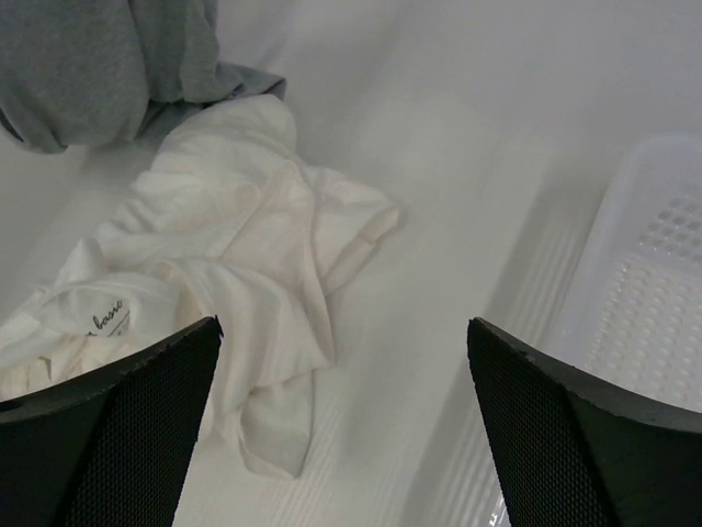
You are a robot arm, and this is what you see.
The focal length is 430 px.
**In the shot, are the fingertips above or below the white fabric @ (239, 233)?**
below

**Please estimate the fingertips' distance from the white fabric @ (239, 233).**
22.5 cm

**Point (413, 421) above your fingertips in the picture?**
no

